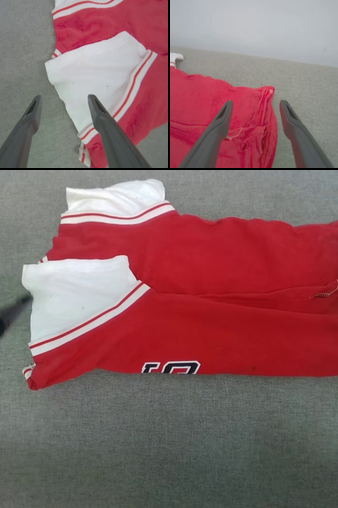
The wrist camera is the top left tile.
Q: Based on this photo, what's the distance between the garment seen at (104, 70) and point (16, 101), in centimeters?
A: Somewhere around 13.8 centimeters.
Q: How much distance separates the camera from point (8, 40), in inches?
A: Point (8, 40) sits about 6.4 inches away.
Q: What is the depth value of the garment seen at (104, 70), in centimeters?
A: It's 17.6 centimeters away.
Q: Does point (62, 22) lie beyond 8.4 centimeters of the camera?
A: yes
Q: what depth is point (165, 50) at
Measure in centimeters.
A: 20.7 centimeters, roughly.
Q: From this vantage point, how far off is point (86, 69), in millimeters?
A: Point (86, 69) sits about 169 millimeters away.
